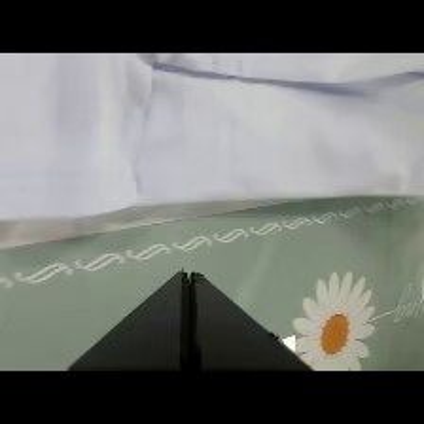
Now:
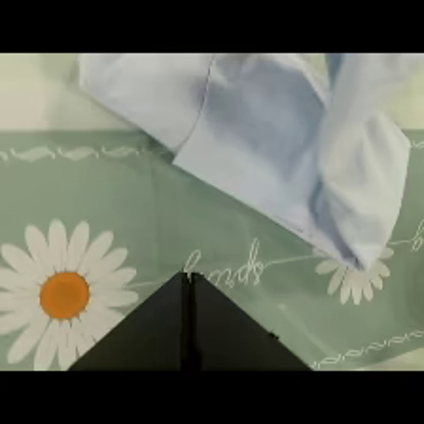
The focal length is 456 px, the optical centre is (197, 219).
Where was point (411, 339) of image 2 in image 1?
out of view
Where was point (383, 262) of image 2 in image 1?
[364, 342]
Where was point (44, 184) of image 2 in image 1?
out of view
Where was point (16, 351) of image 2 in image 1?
out of view
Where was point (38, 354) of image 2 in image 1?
out of view
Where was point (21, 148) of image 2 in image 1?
out of view
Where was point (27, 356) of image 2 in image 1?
out of view
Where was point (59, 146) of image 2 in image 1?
out of view
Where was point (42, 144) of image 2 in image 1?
out of view
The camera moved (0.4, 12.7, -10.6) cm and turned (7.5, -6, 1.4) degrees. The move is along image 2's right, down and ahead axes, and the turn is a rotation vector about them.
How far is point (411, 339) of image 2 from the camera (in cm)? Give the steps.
Match in image 1: out of view, so can't triangulate
Estimated depth ≈ 53.9 cm
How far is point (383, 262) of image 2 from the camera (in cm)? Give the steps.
Match in image 1: (364, 342)
Lens distortion: small
Without the rotation = (364, 342) rotated by (-7.5, 6, -1.4) degrees = (434, 411)
Shift in y = 411 - 262 = 149 px
Pixels from centre = 411 - 219 = 192 px
Depth = (focal length · move down - pixels from centre · move ahead) / shift = (456 · 12.7 - 192 · (-10.6)) / 149 = (5791.2 - (-2035.2)) / 149 = 7826.4 / 149 = 52.5 cm
